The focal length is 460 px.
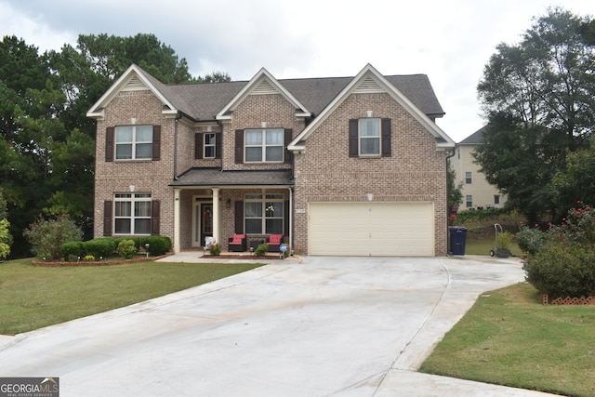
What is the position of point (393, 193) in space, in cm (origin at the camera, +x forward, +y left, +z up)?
(1861, -392, 19)

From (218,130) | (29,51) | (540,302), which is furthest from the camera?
(29,51)

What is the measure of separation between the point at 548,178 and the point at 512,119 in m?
5.50

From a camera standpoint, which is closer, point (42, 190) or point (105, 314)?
point (105, 314)

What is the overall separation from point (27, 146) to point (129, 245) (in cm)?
1798

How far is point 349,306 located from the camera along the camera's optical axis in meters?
9.38

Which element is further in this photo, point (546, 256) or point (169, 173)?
point (169, 173)

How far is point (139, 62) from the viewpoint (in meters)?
33.7

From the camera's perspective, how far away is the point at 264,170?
68.1 feet

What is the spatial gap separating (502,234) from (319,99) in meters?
10.6

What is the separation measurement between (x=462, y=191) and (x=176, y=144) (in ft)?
133

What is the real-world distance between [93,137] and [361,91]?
19.8 meters

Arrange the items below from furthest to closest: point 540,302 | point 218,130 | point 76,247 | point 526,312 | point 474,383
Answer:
point 218,130 → point 76,247 → point 540,302 → point 526,312 → point 474,383

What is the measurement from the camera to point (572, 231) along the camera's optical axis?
1269 cm

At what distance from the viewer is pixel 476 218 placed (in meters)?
39.6

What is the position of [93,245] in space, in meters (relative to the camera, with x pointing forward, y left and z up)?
(17.83, 7.97, -1.85)

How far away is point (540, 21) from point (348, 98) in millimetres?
22153

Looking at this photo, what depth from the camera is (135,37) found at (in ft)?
115

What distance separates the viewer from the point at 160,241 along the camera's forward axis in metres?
19.0

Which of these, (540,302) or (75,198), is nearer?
(540,302)

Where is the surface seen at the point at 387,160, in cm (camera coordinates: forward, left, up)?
(1881, -370, 157)

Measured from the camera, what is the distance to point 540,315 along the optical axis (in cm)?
782

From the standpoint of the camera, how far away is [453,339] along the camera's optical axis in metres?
6.39
